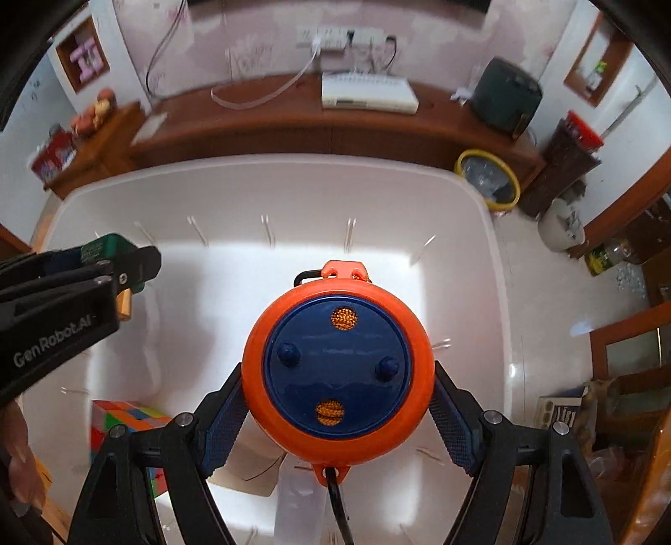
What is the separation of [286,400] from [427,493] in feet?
0.41

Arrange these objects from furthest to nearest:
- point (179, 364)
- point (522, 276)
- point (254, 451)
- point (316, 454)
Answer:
point (522, 276) > point (179, 364) > point (254, 451) > point (316, 454)

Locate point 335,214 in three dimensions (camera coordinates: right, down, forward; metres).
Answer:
(-0.003, -0.052, 0.159)

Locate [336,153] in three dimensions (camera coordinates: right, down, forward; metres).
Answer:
(-0.011, -0.505, 0.815)

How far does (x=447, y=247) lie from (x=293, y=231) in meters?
0.10

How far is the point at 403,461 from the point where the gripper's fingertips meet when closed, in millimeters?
90

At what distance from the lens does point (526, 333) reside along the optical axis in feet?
2.81

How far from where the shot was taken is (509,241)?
3.216ft

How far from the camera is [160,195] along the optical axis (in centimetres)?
13.4

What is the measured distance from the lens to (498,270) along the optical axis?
0.10 metres

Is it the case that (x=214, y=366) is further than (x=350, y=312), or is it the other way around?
(x=214, y=366)

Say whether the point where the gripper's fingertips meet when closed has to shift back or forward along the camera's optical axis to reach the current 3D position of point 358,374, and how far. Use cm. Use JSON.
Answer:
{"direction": "back", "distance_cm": 4.2}

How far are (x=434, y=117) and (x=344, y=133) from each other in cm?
32.7

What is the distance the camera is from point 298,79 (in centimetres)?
74.1

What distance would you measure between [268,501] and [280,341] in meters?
0.13

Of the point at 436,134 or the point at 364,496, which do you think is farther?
the point at 436,134

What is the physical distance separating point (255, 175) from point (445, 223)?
114 mm

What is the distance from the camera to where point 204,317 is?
0.17m

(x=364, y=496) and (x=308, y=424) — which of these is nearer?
(x=308, y=424)

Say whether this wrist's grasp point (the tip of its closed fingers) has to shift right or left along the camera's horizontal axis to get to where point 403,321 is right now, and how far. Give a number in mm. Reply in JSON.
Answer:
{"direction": "right", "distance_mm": 23}

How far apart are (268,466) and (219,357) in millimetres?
81

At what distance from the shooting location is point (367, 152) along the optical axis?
809 mm

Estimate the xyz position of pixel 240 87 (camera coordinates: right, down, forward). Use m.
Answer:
(-0.396, -0.829, 0.721)

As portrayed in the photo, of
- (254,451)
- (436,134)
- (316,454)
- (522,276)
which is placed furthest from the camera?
(522,276)

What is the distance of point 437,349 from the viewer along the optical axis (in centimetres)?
15.5

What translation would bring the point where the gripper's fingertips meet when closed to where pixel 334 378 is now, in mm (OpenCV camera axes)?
(-3, -8, -42)

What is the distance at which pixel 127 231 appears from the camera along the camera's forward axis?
16.6 centimetres
